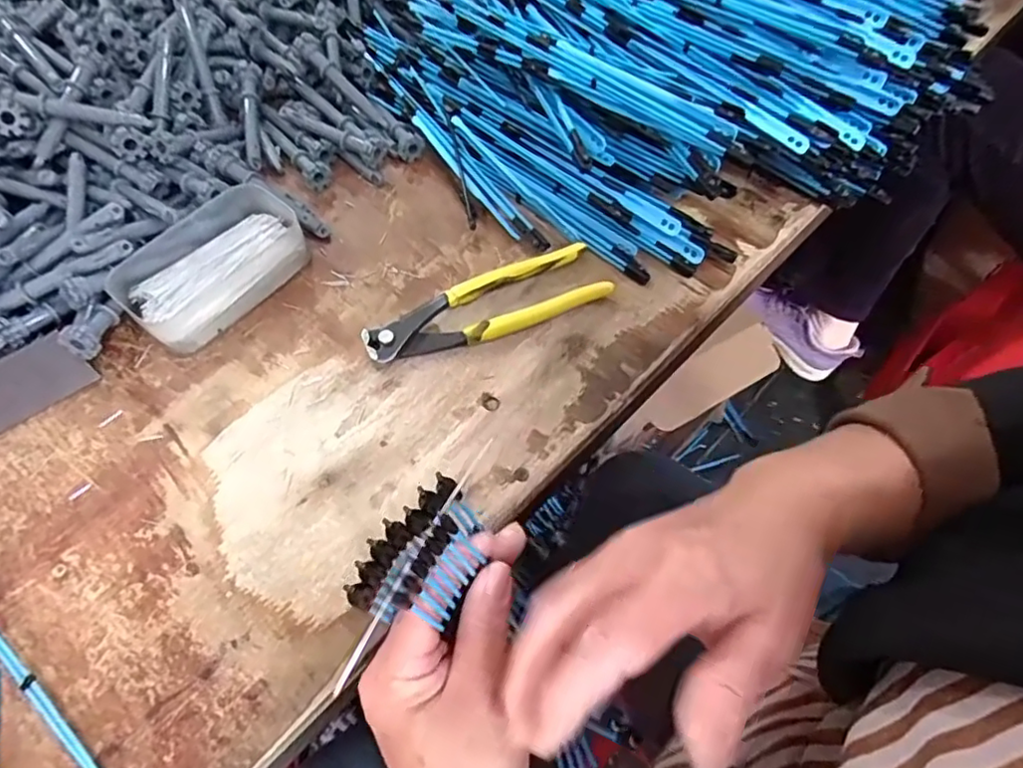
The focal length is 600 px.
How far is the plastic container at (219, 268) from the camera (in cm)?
39.8
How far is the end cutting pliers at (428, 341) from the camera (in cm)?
39.5
